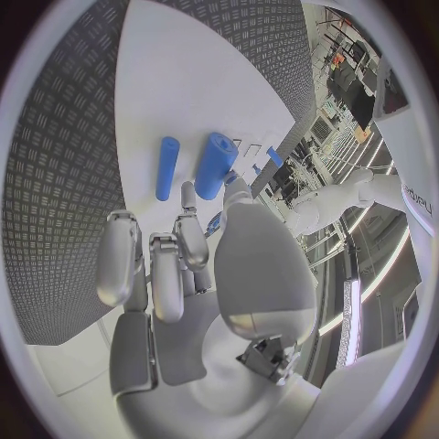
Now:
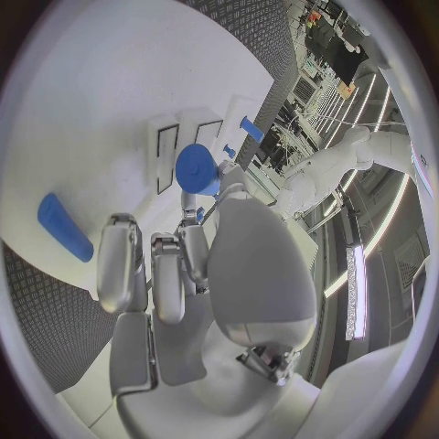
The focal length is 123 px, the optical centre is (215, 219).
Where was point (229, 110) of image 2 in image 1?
[263, 139]
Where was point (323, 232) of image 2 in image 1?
[324, 271]
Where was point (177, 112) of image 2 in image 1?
[239, 132]
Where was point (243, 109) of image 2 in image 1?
[271, 140]
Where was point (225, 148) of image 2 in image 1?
[253, 166]
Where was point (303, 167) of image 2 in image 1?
[310, 197]
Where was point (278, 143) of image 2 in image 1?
[291, 176]
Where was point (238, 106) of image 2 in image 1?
[268, 138]
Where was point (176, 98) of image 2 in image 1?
[241, 124]
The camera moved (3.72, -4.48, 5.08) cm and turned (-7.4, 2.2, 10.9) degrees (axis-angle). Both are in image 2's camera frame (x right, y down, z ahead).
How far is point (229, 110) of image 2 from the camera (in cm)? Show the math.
In image 1: (263, 139)
Lens distortion: too large to triangulate
Estimated depth ≈ 13.9 cm
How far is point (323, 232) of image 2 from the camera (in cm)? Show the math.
In image 1: (324, 271)
Lens distortion: too large to triangulate
Estimated depth ≈ 216.3 cm
